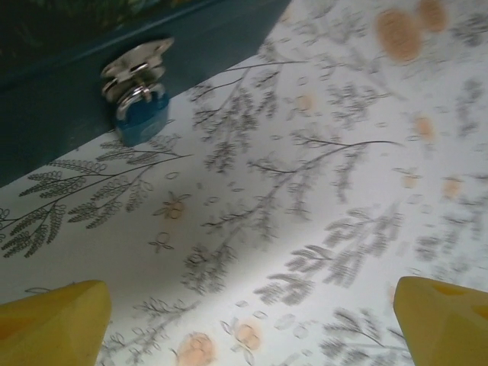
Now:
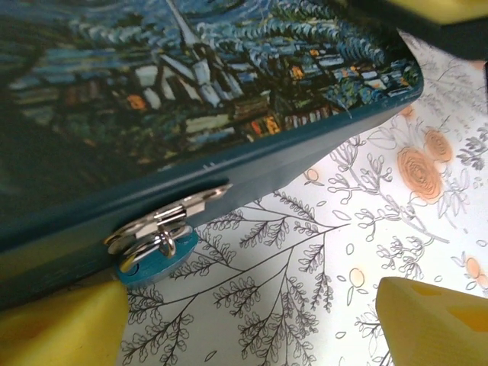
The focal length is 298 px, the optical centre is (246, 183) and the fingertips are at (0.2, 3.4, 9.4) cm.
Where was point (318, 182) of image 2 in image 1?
[286, 22]
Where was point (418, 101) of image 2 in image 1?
out of view
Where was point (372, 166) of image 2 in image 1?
[347, 19]
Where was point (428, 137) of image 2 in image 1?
[424, 4]
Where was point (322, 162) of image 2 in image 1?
[294, 7]
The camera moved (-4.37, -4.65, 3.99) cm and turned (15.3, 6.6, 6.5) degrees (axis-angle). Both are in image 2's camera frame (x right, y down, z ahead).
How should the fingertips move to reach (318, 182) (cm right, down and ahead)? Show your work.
Same point in image 1: (286, 22)
Lens distortion: small
With the camera's turn undone = (286, 22) rotated by (-15.3, -6.6, -6.5) degrees = (237, 113)
Shift in x = 237 - 318 = -81 px
Pixels from centre = 237 - 246 = -9 px
Depth = (focal length * move right - pixels from centre * move ahead) / shift = (298 * (-4.37) - (-9) * 3.99) / (-81) = (-1302.26 - (-35.91)) / (-81) = -1266.35 / (-81) = 15.6 cm
Right of the camera = (x - centre x) * depth / focal length = (318 - 246) * 15.6 / 298 = 3.8 cm
Down from the camera = (y - centre y) * depth / focal length = (182 - 183) * 15.6 / 298 = -0.1 cm
Offset = (right, down, depth) - fingertips = (3.8, -0.1, 15.6) - (0.2, 3.4, 9.4) = (3.6, -3.5, 6.2) cm
Would the fingertips close on that exact spot? no
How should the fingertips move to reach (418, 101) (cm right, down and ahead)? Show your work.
Same point in image 1: out of view, so can't triangulate
Depth by eye: about 23.2 cm
Right of the camera: about 13.6 cm
Down from the camera: about -6.5 cm
Offset = (right, down, depth) - fingertips = (13.6, -6.5, 23.2) - (0.2, 3.4, 9.4) = (13.4, -9.9, 13.8) cm
Would the fingertips close on that exact spot? no
